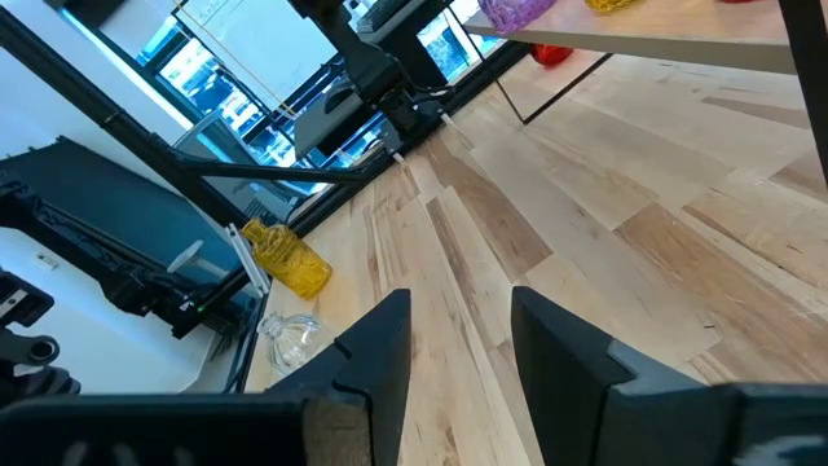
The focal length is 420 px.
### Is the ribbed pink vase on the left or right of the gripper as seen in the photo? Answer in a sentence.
That's right.

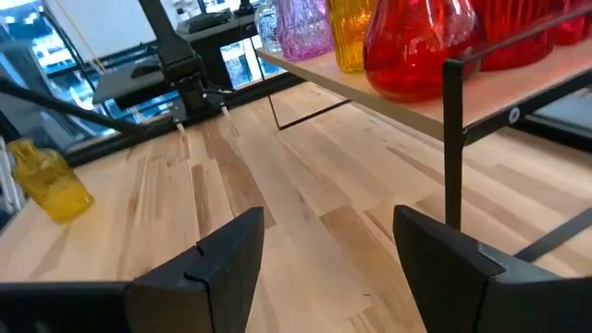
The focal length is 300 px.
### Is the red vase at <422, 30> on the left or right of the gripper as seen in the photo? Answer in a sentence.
That's right.

